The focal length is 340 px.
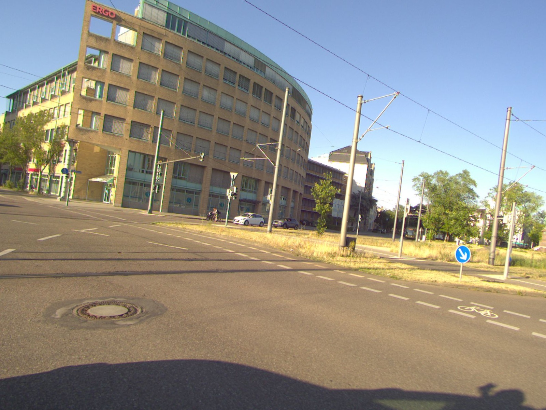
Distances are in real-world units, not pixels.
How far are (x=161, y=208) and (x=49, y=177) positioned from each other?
2515cm

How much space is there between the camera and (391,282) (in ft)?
32.9

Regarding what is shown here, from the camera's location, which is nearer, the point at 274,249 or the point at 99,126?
the point at 274,249

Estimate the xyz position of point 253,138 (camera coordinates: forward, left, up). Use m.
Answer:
(53.80, 3.09, 10.02)

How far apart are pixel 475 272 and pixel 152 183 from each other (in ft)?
111

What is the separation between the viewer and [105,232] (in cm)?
1255

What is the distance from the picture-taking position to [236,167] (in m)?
51.4

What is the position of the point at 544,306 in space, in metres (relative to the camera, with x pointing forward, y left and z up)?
(9.22, -7.83, -2.80)

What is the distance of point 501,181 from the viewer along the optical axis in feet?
78.8

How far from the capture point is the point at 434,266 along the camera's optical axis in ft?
57.0

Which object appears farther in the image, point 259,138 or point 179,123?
point 259,138

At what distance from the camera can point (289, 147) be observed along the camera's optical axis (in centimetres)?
6269

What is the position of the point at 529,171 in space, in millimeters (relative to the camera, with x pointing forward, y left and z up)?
(22520, -17811, 2241)

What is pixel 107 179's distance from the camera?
47.6 m

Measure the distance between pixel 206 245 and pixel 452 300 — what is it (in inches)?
330

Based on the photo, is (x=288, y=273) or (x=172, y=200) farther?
(x=172, y=200)

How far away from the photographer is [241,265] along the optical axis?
9.44 metres

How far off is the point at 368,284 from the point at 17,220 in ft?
44.7

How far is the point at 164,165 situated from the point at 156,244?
118 feet

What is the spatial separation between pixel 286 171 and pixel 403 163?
22650 mm

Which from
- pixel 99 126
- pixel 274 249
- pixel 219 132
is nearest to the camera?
pixel 274 249

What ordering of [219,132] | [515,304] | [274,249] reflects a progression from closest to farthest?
[515,304] < [274,249] < [219,132]

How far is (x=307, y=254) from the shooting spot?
14.3 meters
